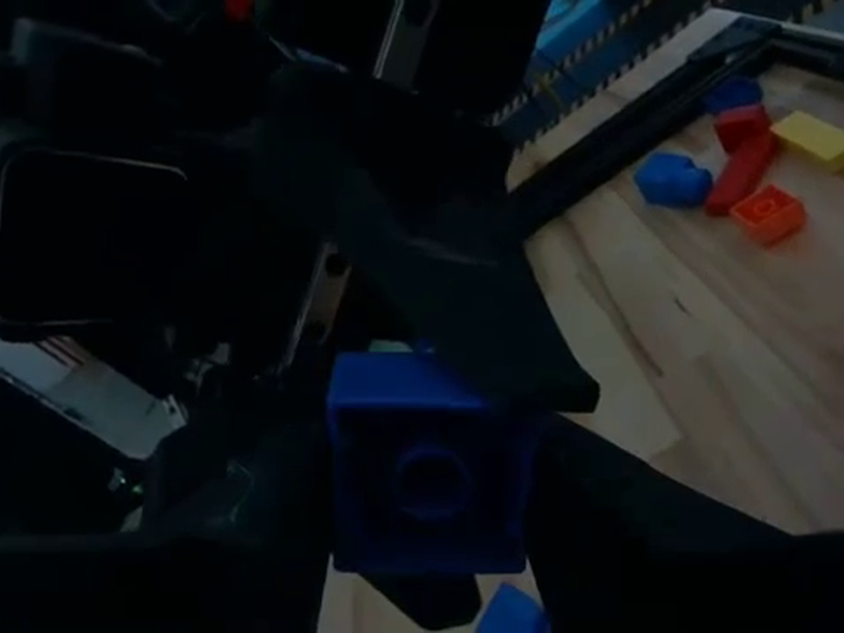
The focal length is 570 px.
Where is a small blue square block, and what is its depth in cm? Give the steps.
Position in the image: (674, 183)
Edge pixels: (671, 204), (677, 155)
Size in pixels = √((677 − 671)² + (204 − 155)²) = 49 px
Actual size ≈ 4.1 cm
Depth = focal length × actual size / size in pixels = 570 × 4.1 / 49 = 47.7 cm
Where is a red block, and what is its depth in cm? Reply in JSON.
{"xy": [751, 159], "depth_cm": 44.3}
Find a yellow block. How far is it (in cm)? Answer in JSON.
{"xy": [818, 139], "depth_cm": 41.1}
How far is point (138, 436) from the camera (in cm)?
333.9
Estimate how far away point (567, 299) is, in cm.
50.2
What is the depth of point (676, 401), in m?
0.370
